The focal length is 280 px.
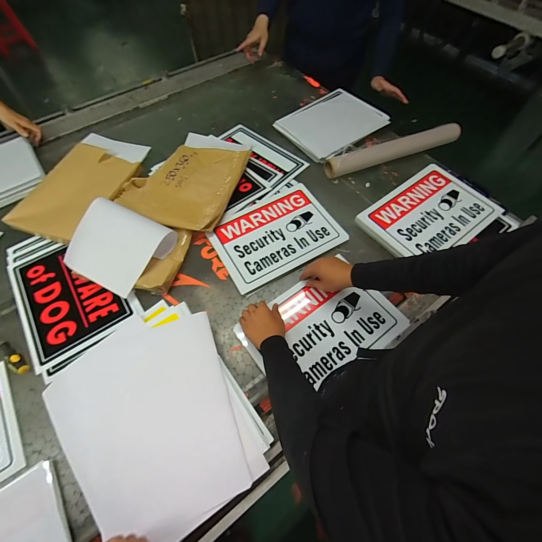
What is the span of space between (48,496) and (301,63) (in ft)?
5.527

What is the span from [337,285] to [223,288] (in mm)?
309

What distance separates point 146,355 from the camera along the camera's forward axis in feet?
2.069

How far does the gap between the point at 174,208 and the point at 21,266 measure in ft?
1.533

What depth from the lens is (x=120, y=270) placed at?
728 millimetres

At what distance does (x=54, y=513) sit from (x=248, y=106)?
1.369 meters

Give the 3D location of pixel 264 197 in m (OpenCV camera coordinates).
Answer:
(-0.020, -0.239, 0.909)

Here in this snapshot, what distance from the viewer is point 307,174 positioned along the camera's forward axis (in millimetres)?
971

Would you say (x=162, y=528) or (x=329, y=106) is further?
(x=329, y=106)

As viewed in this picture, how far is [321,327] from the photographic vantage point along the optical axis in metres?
0.689

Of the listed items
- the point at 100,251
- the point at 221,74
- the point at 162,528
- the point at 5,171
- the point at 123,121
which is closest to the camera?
the point at 162,528

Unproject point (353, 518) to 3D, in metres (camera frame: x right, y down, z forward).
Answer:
(0.069, 0.207, 0.233)

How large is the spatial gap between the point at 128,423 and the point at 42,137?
1.137 m

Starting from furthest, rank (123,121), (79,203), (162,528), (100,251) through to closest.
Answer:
(123,121)
(79,203)
(100,251)
(162,528)

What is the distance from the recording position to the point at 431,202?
84.1cm

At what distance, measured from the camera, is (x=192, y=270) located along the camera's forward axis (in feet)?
2.619

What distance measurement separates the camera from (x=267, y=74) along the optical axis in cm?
128.4

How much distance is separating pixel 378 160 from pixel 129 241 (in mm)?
850

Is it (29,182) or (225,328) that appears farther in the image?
(29,182)

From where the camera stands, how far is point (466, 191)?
0.867 meters

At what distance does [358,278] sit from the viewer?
24.14 inches

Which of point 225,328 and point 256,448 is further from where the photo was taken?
point 225,328

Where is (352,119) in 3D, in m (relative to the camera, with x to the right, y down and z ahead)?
(0.319, -0.593, 1.091)
